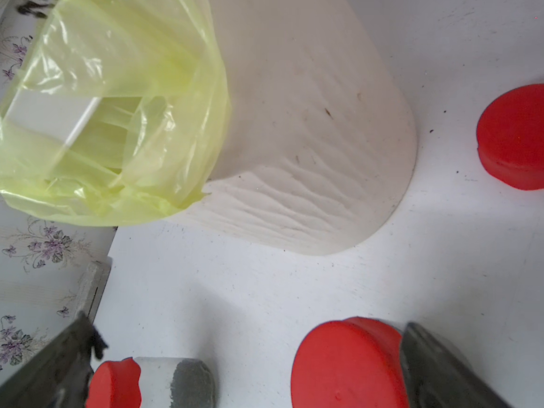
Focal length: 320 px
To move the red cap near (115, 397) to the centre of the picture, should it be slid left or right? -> right
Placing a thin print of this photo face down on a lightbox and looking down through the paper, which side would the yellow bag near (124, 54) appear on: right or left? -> right
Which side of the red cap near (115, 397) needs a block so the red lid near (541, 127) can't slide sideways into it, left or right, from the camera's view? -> right
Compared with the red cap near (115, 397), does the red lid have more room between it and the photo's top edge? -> no
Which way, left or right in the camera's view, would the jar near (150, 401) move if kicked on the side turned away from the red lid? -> right
